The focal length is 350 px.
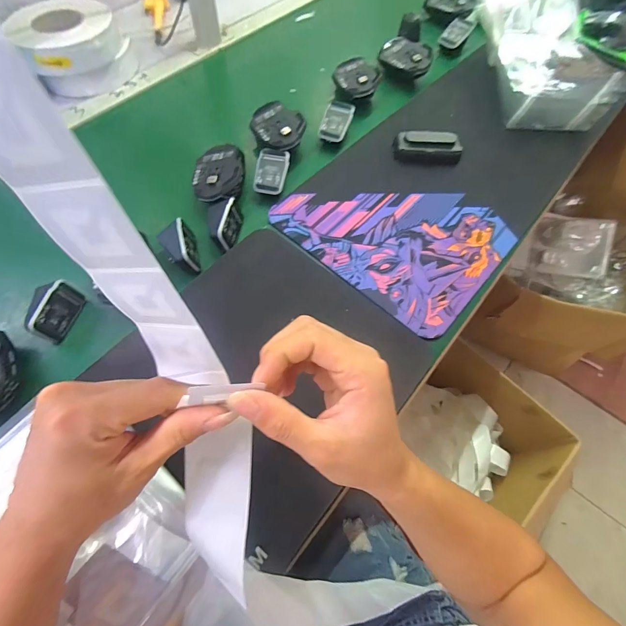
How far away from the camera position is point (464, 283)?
1.548 feet

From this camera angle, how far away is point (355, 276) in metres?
0.467

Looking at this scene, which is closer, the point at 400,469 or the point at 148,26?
the point at 400,469

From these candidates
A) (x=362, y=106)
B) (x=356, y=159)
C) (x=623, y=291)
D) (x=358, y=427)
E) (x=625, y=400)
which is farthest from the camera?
(x=625, y=400)

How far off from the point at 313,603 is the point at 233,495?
6.61 inches

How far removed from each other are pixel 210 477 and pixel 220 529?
0.116 feet

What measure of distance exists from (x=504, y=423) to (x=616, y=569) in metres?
0.544

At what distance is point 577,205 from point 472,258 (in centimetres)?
71.1

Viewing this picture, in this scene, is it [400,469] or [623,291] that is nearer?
[400,469]

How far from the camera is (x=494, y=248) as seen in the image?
0.497 meters

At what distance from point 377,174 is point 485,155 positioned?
19.4cm

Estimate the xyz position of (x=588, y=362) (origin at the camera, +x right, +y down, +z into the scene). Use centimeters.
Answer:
(91.1, 16.6, 114.6)

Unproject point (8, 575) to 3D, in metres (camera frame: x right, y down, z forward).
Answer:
(-0.152, 0.131, 0.166)

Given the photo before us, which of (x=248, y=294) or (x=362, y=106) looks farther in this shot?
(x=362, y=106)

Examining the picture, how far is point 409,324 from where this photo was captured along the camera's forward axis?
1.442ft

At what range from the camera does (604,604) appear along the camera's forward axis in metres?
0.856

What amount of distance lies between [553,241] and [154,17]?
106.1 centimetres

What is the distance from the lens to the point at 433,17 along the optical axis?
76.9cm

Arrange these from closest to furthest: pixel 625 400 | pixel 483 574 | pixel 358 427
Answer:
pixel 358 427 → pixel 483 574 → pixel 625 400

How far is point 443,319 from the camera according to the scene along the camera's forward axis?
0.445 metres

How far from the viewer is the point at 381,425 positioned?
0.642 feet

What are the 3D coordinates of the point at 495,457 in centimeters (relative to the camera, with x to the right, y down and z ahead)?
(42.1, 33.4, 79.0)

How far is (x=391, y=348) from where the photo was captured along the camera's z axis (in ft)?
1.400
